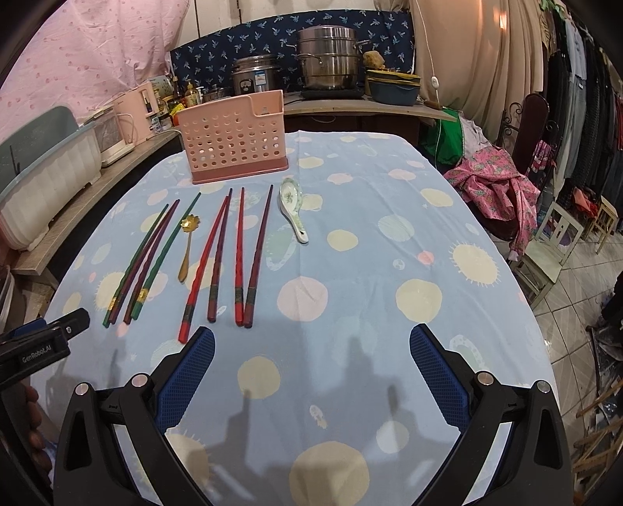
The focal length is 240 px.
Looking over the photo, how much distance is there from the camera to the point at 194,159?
1.227ft

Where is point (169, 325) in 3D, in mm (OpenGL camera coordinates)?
(-140, -62, -199)

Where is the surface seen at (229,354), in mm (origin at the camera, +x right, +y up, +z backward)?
(-69, -77, -181)

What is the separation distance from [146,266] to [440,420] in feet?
1.151

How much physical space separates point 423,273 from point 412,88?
3.002 feet

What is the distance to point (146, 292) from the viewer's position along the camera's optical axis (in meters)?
0.227

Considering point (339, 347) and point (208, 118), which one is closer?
point (339, 347)

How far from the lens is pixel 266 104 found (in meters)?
0.371

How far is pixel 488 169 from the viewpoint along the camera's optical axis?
0.798m

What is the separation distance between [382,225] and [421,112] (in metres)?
0.780

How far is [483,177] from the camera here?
783mm

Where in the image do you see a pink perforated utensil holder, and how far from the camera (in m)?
[236,137], 0.354 m

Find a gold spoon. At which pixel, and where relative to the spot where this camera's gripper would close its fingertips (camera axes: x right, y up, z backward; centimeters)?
(188, 243), offset (-16.3, 5.9, -15.4)

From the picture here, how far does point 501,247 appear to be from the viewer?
31.49 inches

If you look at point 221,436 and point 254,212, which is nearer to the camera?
point 221,436

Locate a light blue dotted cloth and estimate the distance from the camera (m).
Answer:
[351, 273], 0.233 m

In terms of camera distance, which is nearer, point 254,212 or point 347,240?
point 347,240

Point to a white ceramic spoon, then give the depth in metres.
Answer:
(294, 208), 0.311 metres

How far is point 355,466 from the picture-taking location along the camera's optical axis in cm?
11.5

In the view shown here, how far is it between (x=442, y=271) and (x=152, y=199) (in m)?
0.486

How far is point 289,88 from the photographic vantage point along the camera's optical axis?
1.174 meters
